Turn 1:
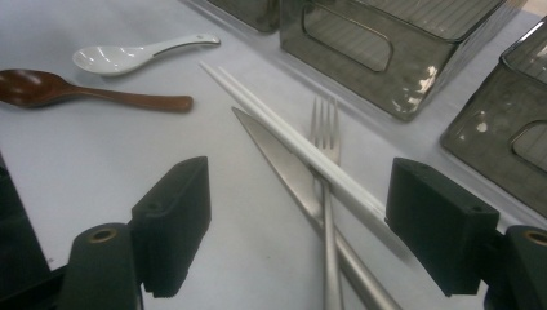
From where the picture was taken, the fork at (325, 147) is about 21.7cm away.
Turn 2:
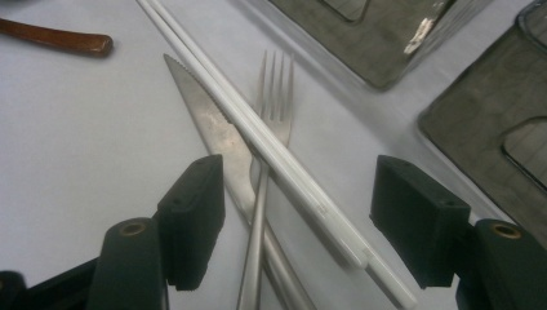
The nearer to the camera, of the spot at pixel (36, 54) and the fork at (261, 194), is the fork at (261, 194).
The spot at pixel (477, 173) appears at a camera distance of 15.2cm.
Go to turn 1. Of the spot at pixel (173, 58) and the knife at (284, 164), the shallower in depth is the knife at (284, 164).
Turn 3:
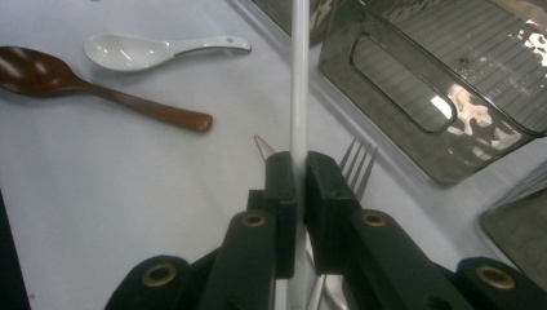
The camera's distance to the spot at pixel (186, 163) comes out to 20.2cm.
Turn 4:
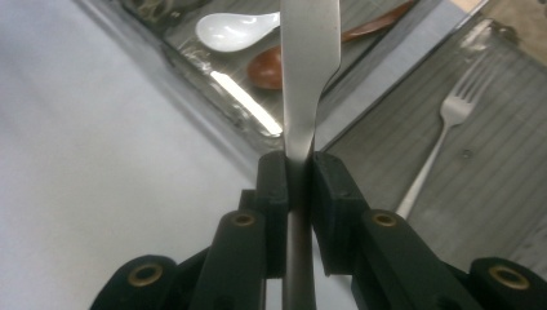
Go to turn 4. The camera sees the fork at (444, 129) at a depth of 24.1cm.
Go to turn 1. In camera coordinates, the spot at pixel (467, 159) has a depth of 20.0cm.
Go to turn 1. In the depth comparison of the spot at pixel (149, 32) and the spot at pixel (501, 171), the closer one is the spot at pixel (501, 171).
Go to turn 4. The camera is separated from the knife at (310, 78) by 8.6cm.
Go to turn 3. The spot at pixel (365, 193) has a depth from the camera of 20.1cm.
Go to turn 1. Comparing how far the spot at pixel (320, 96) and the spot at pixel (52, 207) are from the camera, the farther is the spot at pixel (320, 96).
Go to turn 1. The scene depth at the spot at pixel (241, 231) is 18.3cm.
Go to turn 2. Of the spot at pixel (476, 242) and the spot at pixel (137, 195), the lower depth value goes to the spot at pixel (476, 242).
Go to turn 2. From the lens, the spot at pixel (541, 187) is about 12.8cm away.
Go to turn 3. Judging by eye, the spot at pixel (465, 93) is 15.3cm from the camera.
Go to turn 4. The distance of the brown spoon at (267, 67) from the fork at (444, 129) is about 16.1cm.
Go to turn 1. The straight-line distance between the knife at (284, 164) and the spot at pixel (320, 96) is 7.9cm.
